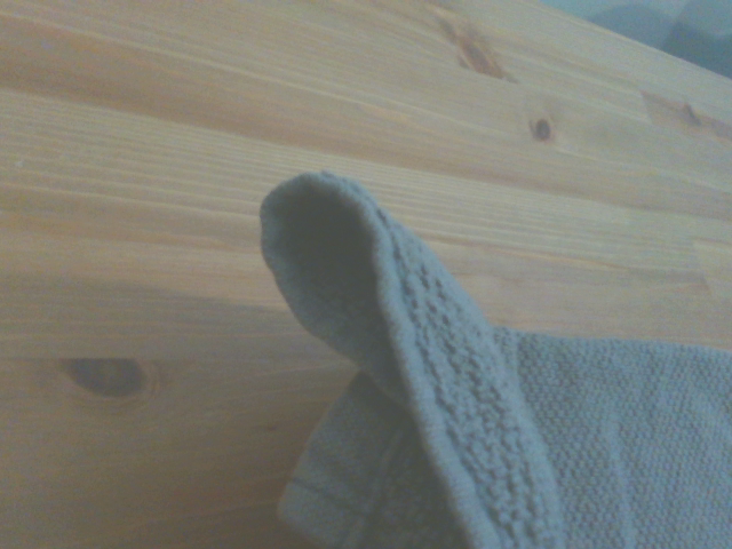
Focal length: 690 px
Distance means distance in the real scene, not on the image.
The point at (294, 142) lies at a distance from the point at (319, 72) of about 5.1 cm.
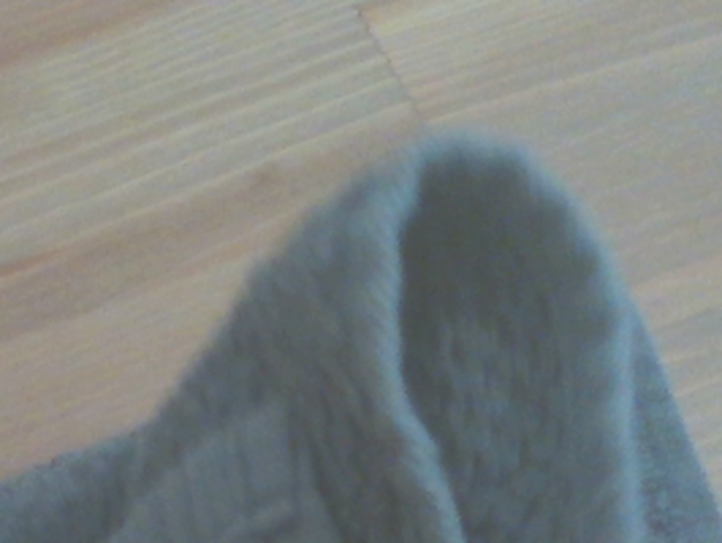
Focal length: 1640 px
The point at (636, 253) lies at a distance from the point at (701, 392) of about 3.2 cm.
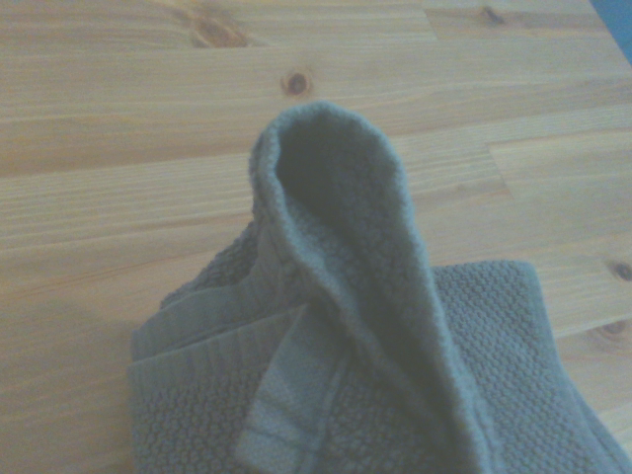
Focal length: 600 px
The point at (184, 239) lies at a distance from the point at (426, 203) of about 15.6 cm.
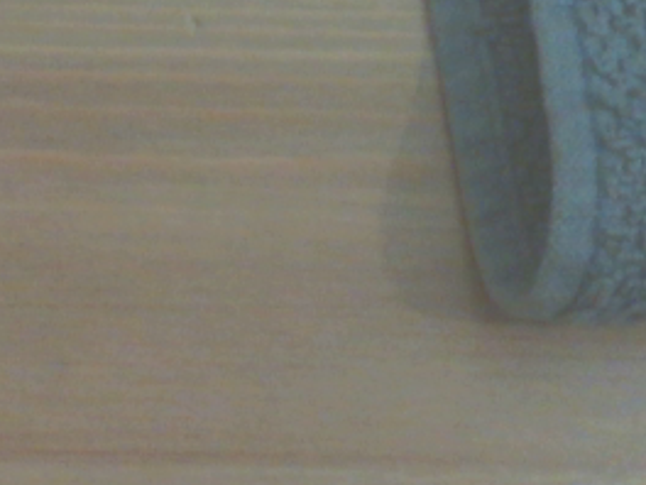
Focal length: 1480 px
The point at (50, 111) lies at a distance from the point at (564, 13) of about 8.6 cm.
